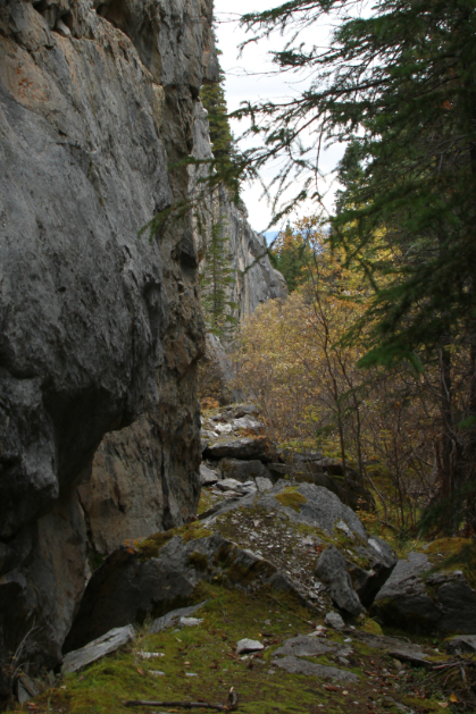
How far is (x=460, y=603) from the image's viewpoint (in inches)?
339

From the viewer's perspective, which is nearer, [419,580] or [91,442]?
[91,442]

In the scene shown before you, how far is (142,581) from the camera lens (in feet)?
28.0

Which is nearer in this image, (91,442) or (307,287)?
(91,442)

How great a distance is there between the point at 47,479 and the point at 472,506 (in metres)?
3.93

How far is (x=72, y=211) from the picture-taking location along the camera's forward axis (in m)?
6.55

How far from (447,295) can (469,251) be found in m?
0.30

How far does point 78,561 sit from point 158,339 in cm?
275

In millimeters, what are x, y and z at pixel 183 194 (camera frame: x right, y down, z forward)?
(-961, -2862, 12787)

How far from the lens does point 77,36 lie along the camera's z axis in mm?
7868

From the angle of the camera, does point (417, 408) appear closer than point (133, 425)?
No

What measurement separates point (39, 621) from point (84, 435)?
169 cm

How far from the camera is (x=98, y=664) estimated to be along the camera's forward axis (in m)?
6.52

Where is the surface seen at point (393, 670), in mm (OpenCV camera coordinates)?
(1487, 2998, 7369)

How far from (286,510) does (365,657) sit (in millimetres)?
2506

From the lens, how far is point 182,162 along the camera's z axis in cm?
605

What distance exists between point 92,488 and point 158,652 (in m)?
3.54

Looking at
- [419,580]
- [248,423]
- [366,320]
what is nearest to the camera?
[366,320]

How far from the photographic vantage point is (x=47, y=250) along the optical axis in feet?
19.7

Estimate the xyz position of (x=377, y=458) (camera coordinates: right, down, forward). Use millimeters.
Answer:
(3400, 2444, 18383)

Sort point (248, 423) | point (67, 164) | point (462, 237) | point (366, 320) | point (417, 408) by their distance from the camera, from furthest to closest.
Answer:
point (248, 423), point (417, 408), point (67, 164), point (366, 320), point (462, 237)

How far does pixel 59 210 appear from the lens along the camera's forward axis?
635cm

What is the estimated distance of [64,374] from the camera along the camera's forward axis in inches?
240
